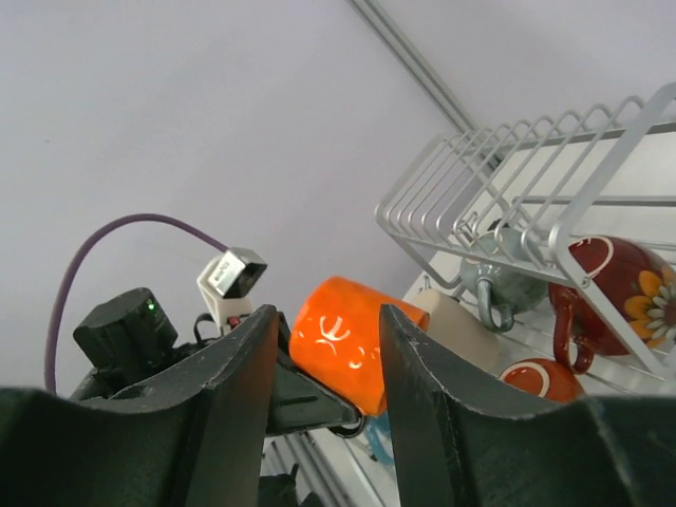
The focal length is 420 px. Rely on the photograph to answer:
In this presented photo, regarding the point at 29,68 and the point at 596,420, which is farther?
the point at 29,68

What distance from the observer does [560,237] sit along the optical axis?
258 millimetres

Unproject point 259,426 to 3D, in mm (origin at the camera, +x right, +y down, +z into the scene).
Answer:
(-21, 46, 112)

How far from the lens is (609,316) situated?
28.2cm

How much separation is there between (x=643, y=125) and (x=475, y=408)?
0.293 m

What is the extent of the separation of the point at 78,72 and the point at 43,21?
0.081m

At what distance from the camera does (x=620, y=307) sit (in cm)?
35.5

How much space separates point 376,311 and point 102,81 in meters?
0.635

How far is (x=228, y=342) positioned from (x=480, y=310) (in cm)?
41.8

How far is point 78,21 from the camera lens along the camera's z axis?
2.111 ft

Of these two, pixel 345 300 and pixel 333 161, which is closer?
pixel 345 300

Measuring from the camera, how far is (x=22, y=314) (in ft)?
2.147

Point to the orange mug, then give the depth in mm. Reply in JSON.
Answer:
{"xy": [364, 343], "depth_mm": 285}

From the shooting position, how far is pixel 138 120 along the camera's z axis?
2.250 feet

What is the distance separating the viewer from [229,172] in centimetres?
74.4

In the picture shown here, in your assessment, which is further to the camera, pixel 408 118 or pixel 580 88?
pixel 408 118

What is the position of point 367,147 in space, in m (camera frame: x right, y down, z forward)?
(0.059, -0.220, 0.830)

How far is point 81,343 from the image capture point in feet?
1.160
